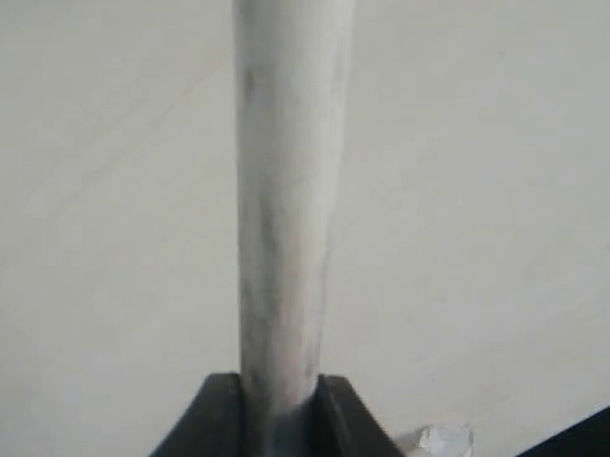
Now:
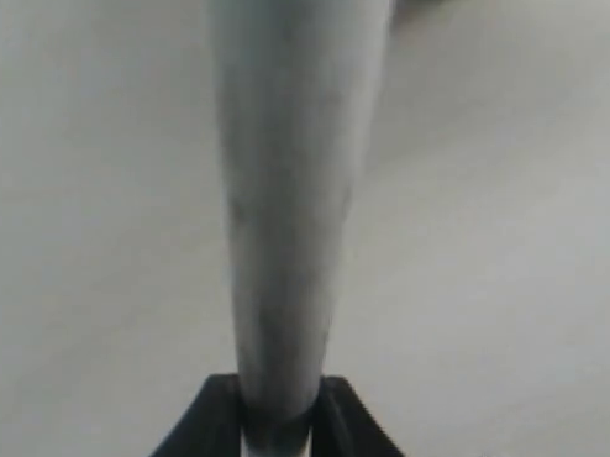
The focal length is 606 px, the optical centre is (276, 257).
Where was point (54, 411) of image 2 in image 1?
out of view
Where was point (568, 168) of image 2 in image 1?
[556, 29]
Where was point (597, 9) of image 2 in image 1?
out of view
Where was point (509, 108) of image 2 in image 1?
out of view
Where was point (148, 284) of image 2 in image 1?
out of view
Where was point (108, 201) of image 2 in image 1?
out of view
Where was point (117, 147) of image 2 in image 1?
out of view
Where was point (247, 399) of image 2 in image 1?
on the gripper
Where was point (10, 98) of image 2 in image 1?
out of view
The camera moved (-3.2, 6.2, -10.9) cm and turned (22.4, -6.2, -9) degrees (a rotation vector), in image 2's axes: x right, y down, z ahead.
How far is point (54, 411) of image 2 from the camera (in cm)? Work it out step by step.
Same point in image 1: out of view, so can't triangulate
Estimated depth ≈ 30.3 cm
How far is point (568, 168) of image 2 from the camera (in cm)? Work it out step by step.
Same point in image 1: (556, 29)
Lens distortion: small
With the camera's turn undone = (556, 29) rotated by (-22.4, 6.2, 9) degrees = (637, 321)
Parallax in y = 321 - 168 = 153 px
Pixels from centre = 321 - 257 = 64 px
Depth = (focal length * move down - pixels from centre * move ahead) / parallax = (606 * 6.2 - 64 * (-10.9)) / 153 = (3757.2 - (-697.6)) / 153 = 4454.8 / 153 = 29.1 cm
